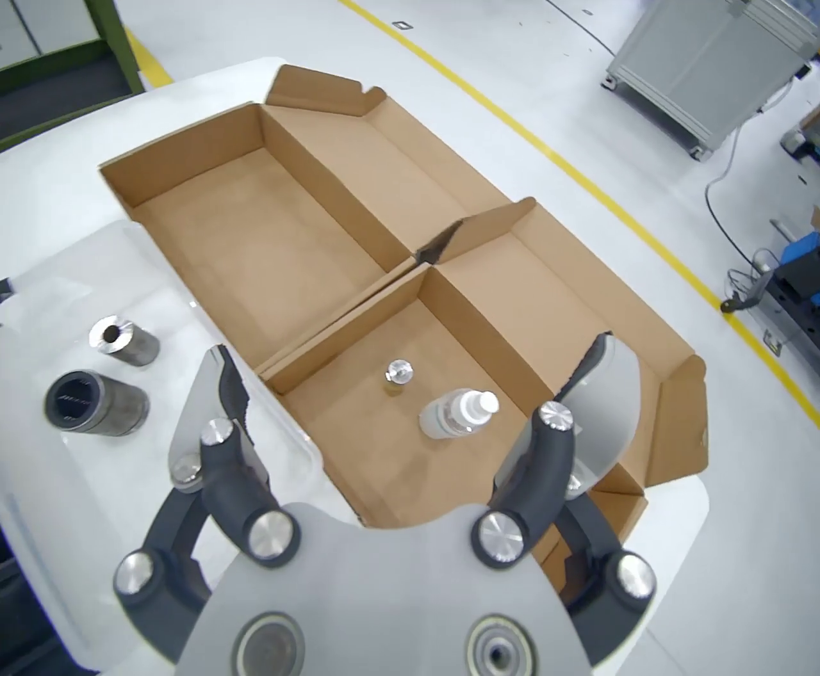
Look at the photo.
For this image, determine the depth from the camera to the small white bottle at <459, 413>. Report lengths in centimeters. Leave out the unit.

24.1

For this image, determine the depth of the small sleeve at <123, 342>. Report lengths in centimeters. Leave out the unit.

28.0

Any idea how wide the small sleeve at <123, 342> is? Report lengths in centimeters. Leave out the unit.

3.8

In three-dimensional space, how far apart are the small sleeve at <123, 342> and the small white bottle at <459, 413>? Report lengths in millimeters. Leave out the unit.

312

